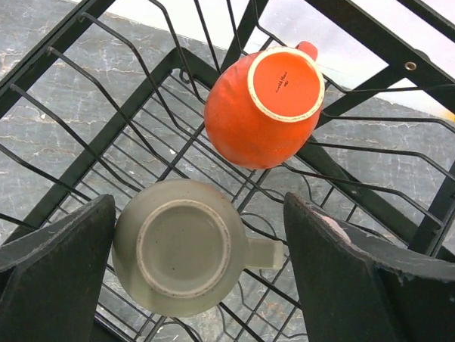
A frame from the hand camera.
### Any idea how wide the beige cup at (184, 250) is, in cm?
6.0 cm

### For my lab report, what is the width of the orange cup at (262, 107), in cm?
6.5 cm

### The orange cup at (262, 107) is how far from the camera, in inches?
5.9 in

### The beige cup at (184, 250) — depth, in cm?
13.8 cm

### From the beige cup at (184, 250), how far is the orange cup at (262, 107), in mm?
73 mm

